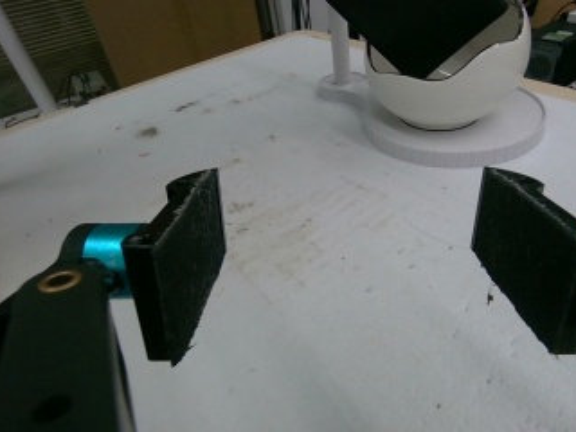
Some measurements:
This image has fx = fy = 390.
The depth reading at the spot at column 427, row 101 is 30.1 cm.
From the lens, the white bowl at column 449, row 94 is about 28.9 cm away.
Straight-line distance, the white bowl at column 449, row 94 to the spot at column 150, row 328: 28.3 cm.
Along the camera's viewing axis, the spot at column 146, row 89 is 59.3 cm out.
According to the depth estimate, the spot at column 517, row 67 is 28.5 cm from the camera.
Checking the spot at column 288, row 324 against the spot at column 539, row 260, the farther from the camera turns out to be the spot at column 288, row 324.
